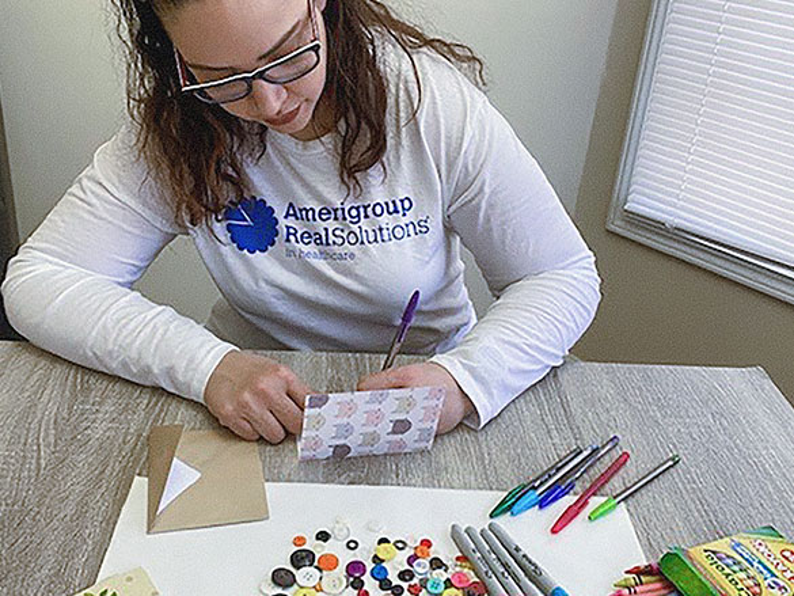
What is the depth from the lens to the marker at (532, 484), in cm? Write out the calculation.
Opposite edges: (489, 517), (577, 446)
True span across the line of sight ≈ 10.8 cm
Apparent span = sqrt((577 - 489)^2 + (517 - 446)^2) = 113 px
Focal length ≈ 850 px
Depth = focal length * true span / apparent span = 850 * 10.8 / 113 = 81.2 cm
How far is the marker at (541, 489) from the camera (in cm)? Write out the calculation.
Opposite edges: (510, 515), (594, 449)
True span across the line of sight ≈ 10.2 cm
Apparent span = sqrt((594 - 510)^2 + (515 - 449)^2) = 107 px
Depth = focal length * true span / apparent span = 850 * 10.2 / 107 = 81.0 cm
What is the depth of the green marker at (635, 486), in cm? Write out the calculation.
Opposite edges: (588, 520), (678, 455)
True span across the line of sight ≈ 10.8 cm
Apparent span = sqrt((678 - 588)^2 + (520 - 455)^2) = 111 px
Depth = focal length * true span / apparent span = 850 * 10.8 / 111 = 82.7 cm
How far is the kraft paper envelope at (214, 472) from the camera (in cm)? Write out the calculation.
Opposite edges: (147, 480), (264, 480)
True span across the line of sight ≈ 11.1 cm
Apparent span = 264 - 147 = 117 px
Depth = focal length * true span / apparent span = 850 * 11.1 / 117 = 80.6 cm
